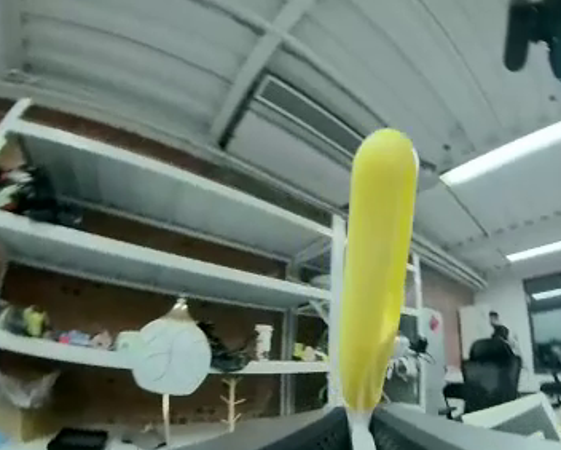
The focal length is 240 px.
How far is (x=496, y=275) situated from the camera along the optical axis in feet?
11.809

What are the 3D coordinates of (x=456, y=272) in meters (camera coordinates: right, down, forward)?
(3.006, 0.692, 3.380)

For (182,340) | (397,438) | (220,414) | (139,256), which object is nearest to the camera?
(397,438)

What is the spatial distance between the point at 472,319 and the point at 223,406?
13.999 ft

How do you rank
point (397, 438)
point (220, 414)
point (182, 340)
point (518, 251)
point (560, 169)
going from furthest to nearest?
point (518, 251), point (560, 169), point (220, 414), point (182, 340), point (397, 438)

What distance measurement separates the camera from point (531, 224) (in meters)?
2.510

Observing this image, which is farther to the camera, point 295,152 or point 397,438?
point 295,152

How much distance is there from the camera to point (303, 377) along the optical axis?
5.491 ft

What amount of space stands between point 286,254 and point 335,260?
0.641 meters

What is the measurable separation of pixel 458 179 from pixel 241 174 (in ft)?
6.435

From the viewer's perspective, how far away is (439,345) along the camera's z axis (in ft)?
6.478

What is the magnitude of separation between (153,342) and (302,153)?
186.3cm

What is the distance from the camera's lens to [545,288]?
8.443 ft

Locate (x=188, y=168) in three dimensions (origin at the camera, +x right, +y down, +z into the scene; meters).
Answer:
(-0.762, -0.479, 2.101)

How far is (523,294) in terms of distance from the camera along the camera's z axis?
292.3 centimetres

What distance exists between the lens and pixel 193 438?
0.989 m

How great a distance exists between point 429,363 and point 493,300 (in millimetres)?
3252

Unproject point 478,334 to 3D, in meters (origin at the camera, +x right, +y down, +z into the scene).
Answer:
(3.408, 1.783, 2.944)

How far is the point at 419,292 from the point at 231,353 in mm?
1831

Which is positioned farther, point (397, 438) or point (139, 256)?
point (139, 256)

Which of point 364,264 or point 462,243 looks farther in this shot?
point 462,243

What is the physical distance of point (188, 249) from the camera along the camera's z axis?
1.788 meters

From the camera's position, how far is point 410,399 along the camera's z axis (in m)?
1.453
